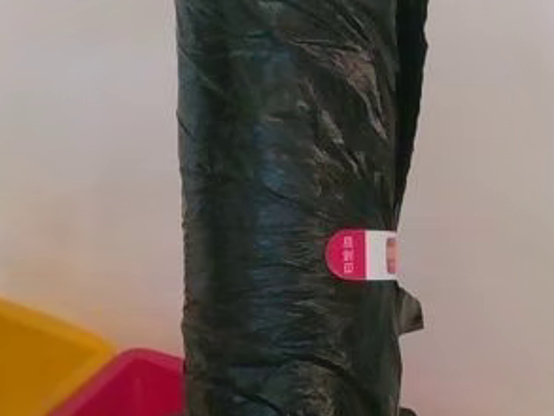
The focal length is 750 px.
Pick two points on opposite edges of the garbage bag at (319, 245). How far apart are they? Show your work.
Physical size ≈ 4.1 cm
Opposite edges: (186, 248), (394, 244)
Size in pixels = √((394 − 186)² + (248 − 244)²) = 208 px
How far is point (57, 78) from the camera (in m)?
0.454
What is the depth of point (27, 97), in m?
0.469
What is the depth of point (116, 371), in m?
0.416
